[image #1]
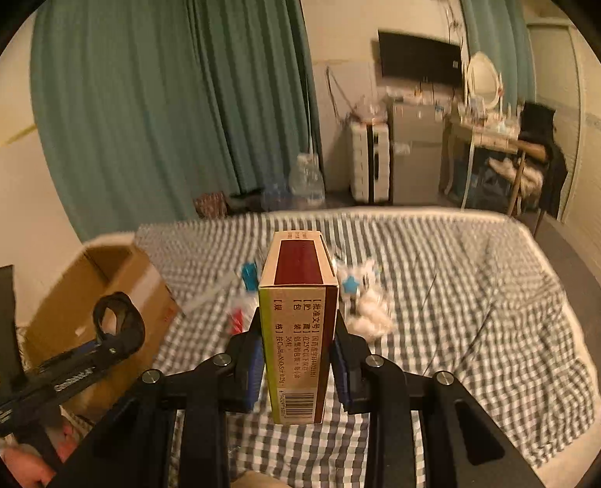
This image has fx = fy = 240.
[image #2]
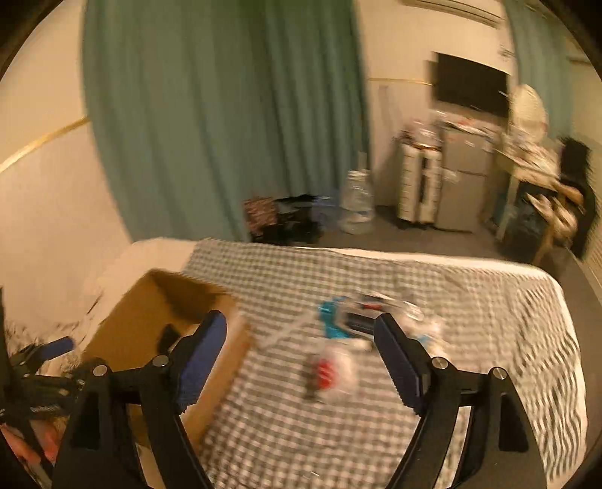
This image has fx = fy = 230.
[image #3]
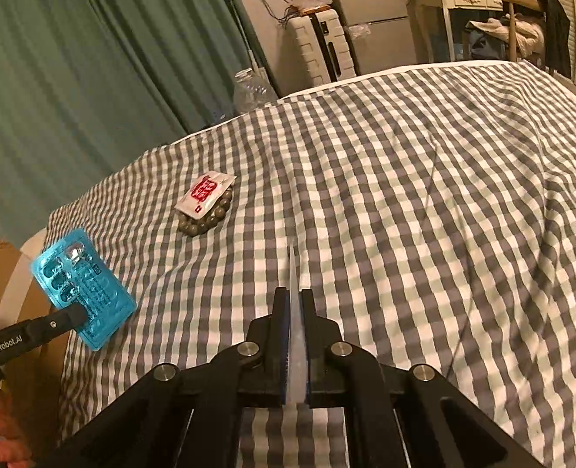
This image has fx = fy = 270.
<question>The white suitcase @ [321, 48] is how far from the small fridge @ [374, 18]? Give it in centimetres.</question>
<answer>37.4 cm.</answer>
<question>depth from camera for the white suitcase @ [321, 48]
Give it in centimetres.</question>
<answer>122.3 cm.</answer>
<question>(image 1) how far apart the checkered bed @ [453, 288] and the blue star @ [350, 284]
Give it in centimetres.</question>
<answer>18.8 cm.</answer>
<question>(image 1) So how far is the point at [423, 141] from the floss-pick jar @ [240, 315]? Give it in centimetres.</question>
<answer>169.6 cm.</answer>
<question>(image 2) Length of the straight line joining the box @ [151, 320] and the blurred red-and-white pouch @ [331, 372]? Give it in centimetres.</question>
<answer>38.4 cm.</answer>
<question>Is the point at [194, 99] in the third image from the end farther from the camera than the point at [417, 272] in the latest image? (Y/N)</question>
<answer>Y.</answer>
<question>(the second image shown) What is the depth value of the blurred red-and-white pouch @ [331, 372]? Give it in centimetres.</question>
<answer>30.3 cm.</answer>
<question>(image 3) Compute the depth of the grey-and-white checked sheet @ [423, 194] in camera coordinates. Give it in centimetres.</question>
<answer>20.2 cm.</answer>
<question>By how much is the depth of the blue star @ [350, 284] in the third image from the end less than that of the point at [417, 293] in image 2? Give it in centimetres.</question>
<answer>8.7 cm.</answer>
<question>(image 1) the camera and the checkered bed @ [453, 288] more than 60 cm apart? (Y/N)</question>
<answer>N.</answer>
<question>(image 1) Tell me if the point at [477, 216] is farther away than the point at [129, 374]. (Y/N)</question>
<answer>Y.</answer>
